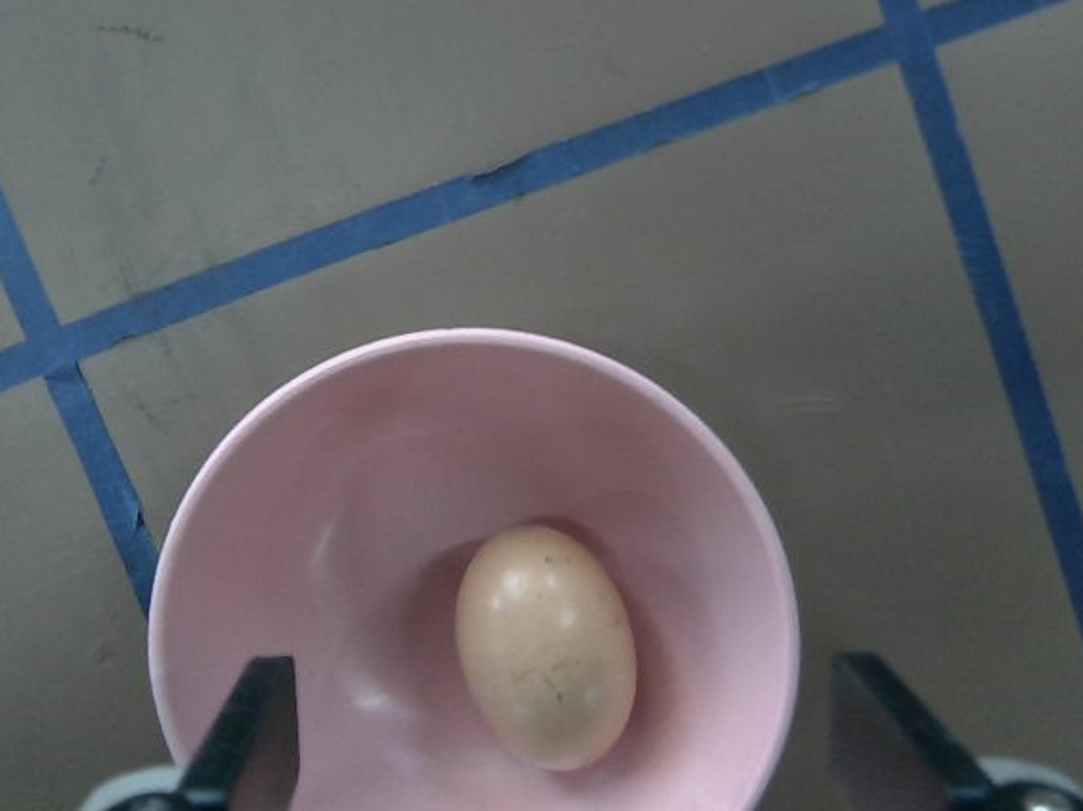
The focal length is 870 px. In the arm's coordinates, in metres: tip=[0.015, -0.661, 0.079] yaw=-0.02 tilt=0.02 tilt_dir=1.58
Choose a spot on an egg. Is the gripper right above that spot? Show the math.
Egg: at (546, 645)
Where the gripper would land: (544, 597)
Offset right in the picture ≈ 0.000 m
Offset up in the picture ≈ -0.010 m
Picture right, in the arm's axes = (cos(yaw), sin(yaw)) = (cos(-0.02), sin(-0.02)) = (1.000, -0.020)
Picture up, in the arm's axes = (-sin(yaw), cos(yaw)) = (0.020, 1.000)
Move = offset right × picture right + offset up × picture up = 0.000 × (1.000, -0.020) + (-0.010) × (0.020, 1.000) = (0.000, -0.010) m
Goal = tip + move = (0.015, -0.661) + (0.000, -0.010) = (0.015, -0.671) m
Length of the move = √(0.000² + (-0.010)²) = 0.010 m
Lined up (within 0.02 m)? 0.010 < 0.02, so yes
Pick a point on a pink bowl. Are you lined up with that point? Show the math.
Pink bowl: at (327, 529)
Where the gripper would land: (544, 597)
Offset right in the picture ≈ -0.054 m
Offset up in the picture ≈ 0.009 m
Picture right, in the arm's axes = (cos(yaw), sin(yaw)) = (cos(-0.02), sin(-0.02)) = (1.000, -0.020)
Picture up, in the arm's axes = (-sin(yaw), cos(yaw)) = (0.020, 1.000)
Move = offset right × picture right + offset up × picture up = -0.054 × (1.000, -0.020) + 0.009 × (0.020, 1.000) = (-0.054, 0.010) m
Goal = tip + move = (0.015, -0.661) + (-0.054, 0.010) = (-0.039, -0.651) m
Length of the move = √((-0.054)² + 0.010²) = 0.055 m
Lined up (within 0.02 m)? 0.055 ≥ 0.02, so no
